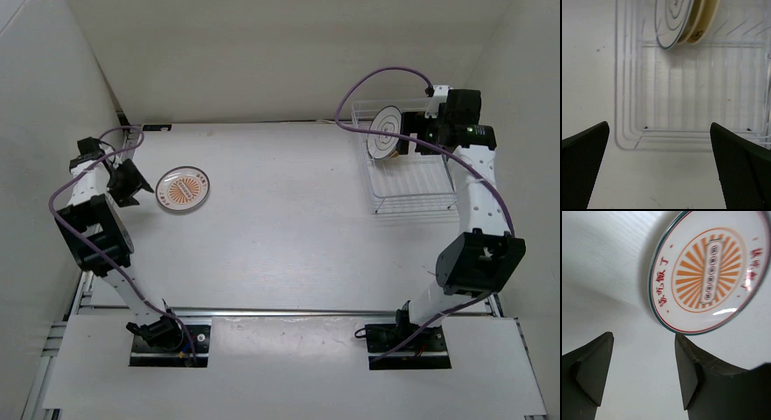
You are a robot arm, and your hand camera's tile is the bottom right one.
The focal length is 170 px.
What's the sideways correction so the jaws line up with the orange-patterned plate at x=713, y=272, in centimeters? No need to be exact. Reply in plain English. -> Roughly 9 cm right for the orange-patterned plate at x=713, y=272.
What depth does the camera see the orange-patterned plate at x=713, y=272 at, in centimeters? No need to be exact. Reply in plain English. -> 22 cm, roughly.
